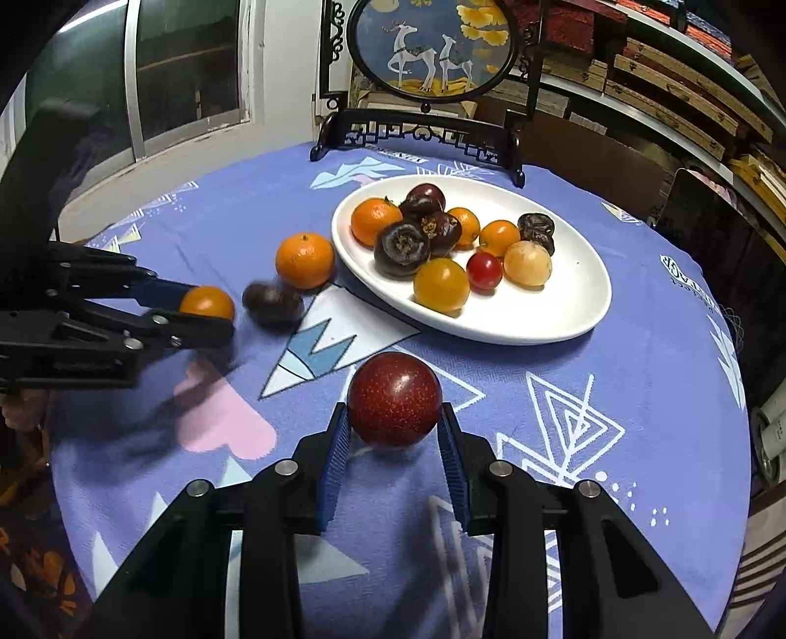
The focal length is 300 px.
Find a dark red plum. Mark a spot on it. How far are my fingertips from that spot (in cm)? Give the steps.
Where the fingertips would meet: at (397, 417), depth ≈ 12.9 cm
Dark red plum: at (394, 399), depth ≈ 10.3 cm
Forward = object depth - fingertip depth = 10.3 - 12.9 = -2.6 cm
Right of the fingertips ≈ -0.1 cm
Down from the fingertips ≈ -1.4 cm
Total distance = sqrt(forward^2 + right^2 + down^2) = sqrt((-2.6)^2 + (-0.1)^2 + (-1.4)^2) = 3.0 cm
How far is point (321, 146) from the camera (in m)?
0.470
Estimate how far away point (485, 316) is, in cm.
21.3
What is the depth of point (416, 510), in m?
0.127
